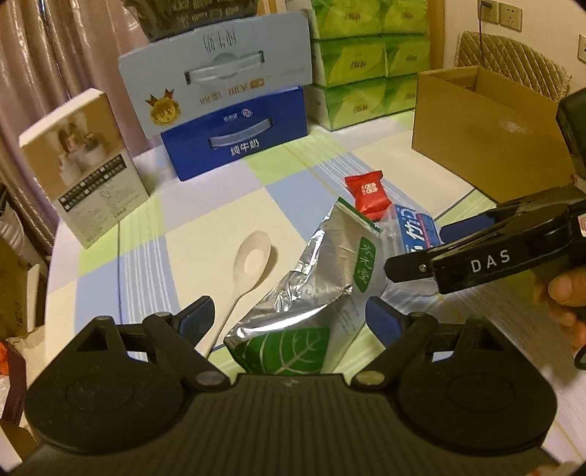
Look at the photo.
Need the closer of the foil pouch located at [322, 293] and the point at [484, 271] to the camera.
the point at [484, 271]
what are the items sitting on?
They're on a table covered with a pastel plaid cloth.
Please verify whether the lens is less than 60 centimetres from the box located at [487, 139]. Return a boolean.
true
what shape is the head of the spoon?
The spoon's head is oval.
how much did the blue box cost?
Can't tell from the photo.
